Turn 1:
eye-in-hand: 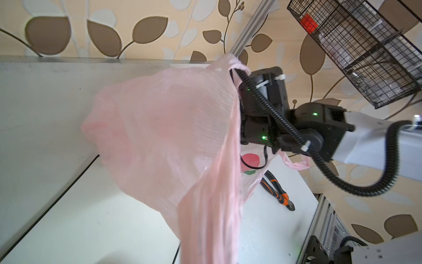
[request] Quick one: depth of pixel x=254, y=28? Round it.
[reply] 0.64 metres from the camera.
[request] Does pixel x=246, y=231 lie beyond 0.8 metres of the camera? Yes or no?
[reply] No
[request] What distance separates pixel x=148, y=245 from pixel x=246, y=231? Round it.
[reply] My estimate is 0.24 metres.
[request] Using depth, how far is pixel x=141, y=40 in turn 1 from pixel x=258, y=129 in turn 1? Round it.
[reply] ~0.43 metres
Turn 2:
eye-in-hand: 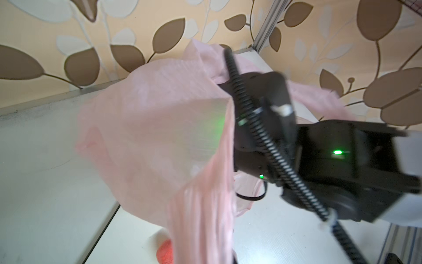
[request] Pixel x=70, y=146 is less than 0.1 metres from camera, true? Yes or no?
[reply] No
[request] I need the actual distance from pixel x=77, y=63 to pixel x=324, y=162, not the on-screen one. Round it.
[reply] It comes to 0.48 metres.
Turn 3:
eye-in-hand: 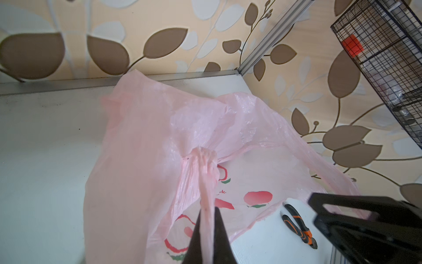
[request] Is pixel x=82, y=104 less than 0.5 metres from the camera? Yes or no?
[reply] Yes
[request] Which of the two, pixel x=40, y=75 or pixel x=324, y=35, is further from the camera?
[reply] Pixel x=324, y=35 is further.
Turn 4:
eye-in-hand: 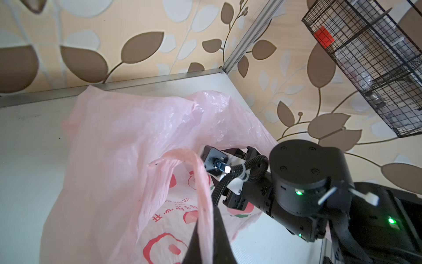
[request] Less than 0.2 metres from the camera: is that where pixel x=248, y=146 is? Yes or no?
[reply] No
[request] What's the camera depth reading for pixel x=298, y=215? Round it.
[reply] That's 0.18 metres.
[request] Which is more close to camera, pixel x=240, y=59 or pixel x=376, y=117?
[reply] pixel x=376, y=117
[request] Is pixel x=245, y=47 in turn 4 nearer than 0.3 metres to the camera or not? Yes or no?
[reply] No
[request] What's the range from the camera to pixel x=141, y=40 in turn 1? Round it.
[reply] I'd estimate 0.44 metres.
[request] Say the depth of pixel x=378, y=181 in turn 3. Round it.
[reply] It's about 0.50 metres away.
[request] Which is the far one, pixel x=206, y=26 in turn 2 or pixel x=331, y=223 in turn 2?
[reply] It would be pixel x=206, y=26 in turn 2.
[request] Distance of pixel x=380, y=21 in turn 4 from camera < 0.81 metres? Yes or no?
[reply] Yes
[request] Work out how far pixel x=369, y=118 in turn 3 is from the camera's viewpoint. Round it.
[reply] It's 0.47 metres away.
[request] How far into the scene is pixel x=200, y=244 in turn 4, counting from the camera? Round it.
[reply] Roughly 0.06 metres.
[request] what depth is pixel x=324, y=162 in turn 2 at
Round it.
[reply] 0.13 metres.
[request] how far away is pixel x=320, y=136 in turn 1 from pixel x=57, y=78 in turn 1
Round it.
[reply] The distance is about 0.51 metres.
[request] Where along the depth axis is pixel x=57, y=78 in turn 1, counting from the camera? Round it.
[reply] I'd say 0.32 metres.
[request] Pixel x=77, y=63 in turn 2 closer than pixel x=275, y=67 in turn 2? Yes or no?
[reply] Yes
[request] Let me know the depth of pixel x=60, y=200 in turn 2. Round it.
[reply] 0.26 metres, roughly.
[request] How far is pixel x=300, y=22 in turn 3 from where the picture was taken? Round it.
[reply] Around 0.52 metres.
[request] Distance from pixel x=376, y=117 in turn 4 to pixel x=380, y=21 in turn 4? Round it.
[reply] It's about 0.25 metres.
